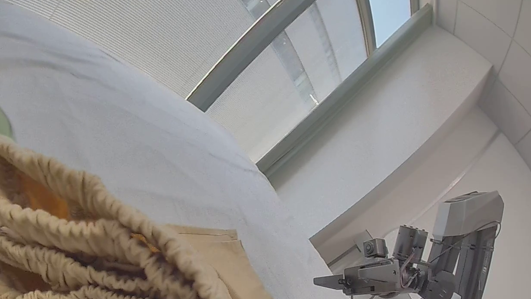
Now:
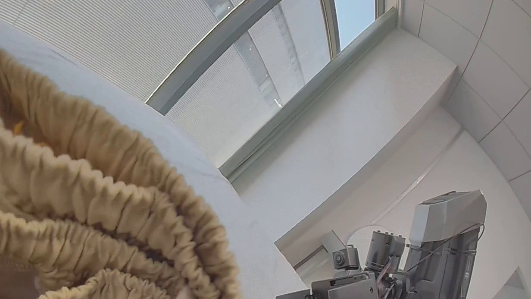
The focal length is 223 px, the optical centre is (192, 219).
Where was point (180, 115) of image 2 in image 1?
[219, 112]
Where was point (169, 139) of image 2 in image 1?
[212, 135]
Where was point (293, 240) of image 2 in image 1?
[328, 237]
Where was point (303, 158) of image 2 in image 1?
[339, 156]
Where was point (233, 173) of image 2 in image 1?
[270, 168]
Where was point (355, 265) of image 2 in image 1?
[382, 254]
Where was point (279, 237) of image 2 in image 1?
[314, 234]
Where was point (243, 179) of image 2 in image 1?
[281, 174]
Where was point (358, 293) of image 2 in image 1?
[383, 273]
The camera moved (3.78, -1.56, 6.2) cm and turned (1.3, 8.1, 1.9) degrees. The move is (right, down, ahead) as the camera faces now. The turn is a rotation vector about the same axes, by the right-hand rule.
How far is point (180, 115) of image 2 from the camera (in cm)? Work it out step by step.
In image 1: (219, 112)
Lens distortion: too large to triangulate
Depth ≈ 153.0 cm
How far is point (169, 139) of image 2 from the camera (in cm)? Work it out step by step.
In image 1: (212, 135)
Lens distortion: small
Corrected for the turn = (212, 135) rotated by (-1.3, -8.1, -1.9) degrees = (178, 141)
Parallax in x = 178 - 169 = 9 px, too small to triangulate
Depth ≈ 97.2 cm
